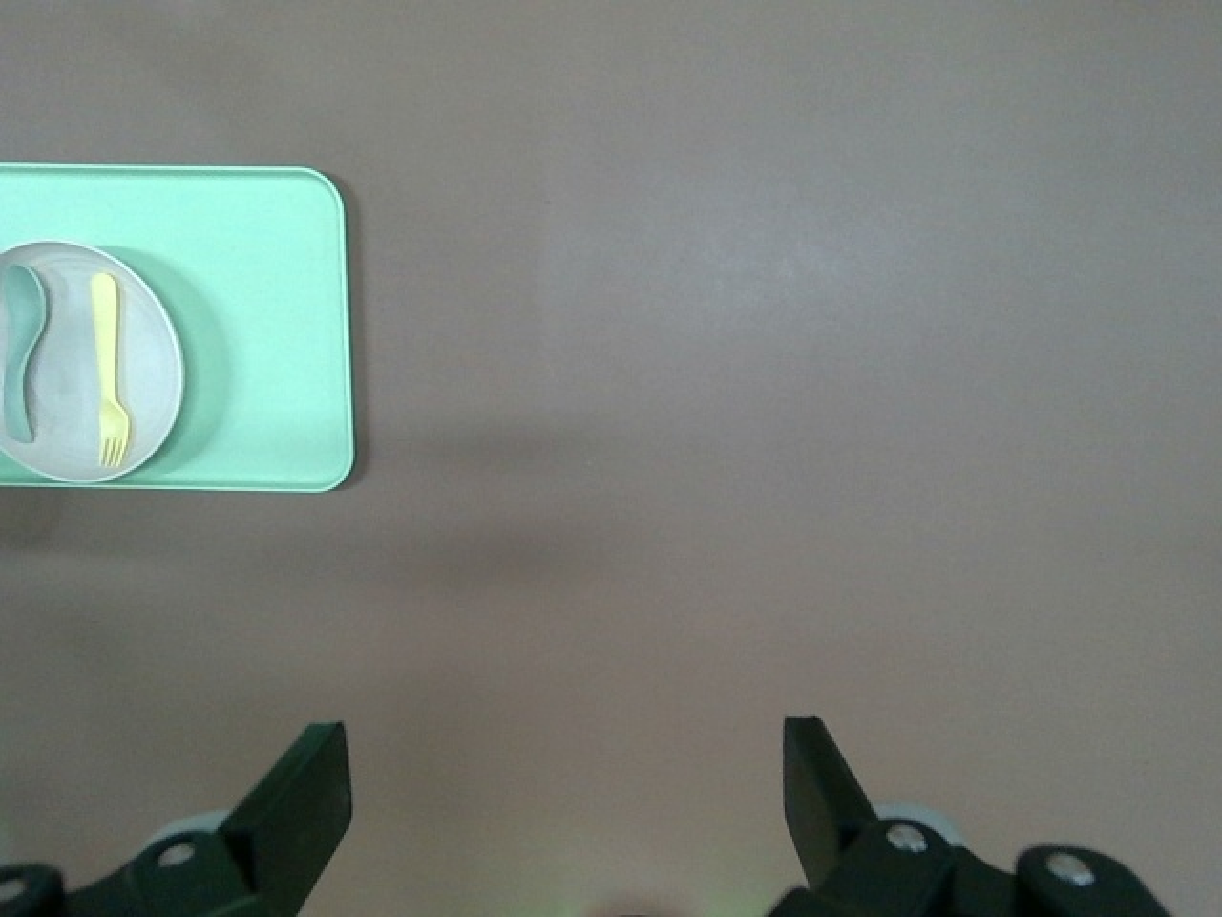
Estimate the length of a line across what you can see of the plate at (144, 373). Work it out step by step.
True size ≈ 19.4 cm
Edges: (92, 249), (92, 482)
Size in the image = 482 - 249 = 233 px
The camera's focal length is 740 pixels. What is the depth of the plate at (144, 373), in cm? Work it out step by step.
Depth = focal length * true size / size in the image = 740 * 19.4 / 233 = 61.6 cm
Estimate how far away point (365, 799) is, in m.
0.686
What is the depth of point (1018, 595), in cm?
63.8
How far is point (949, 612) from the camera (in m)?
0.642
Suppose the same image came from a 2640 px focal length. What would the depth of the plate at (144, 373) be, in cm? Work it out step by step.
Depth = focal length * true size / size in the image = 2640 * 19.4 / 233 = 219.8 cm
